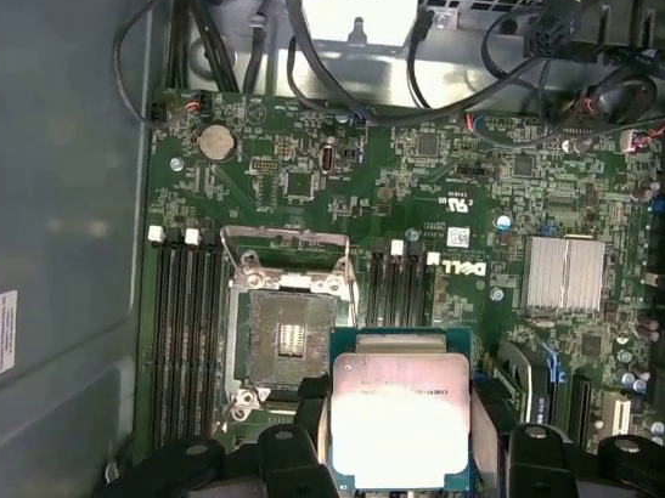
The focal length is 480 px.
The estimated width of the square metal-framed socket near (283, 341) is 3.0 in.
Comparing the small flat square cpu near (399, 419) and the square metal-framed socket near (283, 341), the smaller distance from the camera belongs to the small flat square cpu.
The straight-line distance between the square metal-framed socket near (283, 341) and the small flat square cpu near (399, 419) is 6.1 in.
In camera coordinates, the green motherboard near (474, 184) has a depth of 11.4 in.
